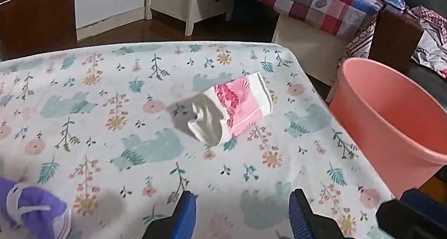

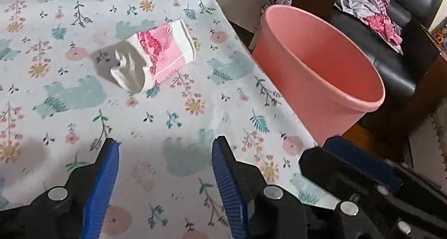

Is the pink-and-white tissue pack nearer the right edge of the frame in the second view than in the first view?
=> No
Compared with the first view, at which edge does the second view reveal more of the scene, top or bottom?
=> Bottom
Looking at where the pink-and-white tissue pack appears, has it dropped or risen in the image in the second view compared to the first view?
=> Risen
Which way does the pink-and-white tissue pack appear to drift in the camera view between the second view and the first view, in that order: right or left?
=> Right
